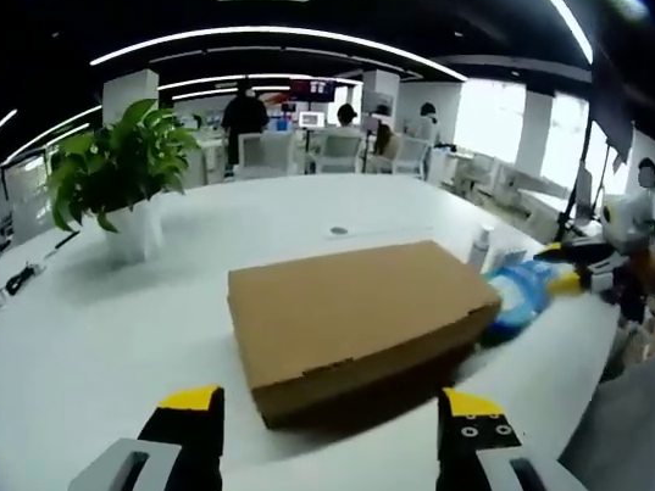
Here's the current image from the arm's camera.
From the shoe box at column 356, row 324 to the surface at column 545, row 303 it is 46 centimeters.
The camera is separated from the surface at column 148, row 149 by 34 centimeters.
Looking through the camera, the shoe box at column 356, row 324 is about 22 centimeters away.
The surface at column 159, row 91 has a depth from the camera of 464 centimeters.
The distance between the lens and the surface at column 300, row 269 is 29 centimeters.
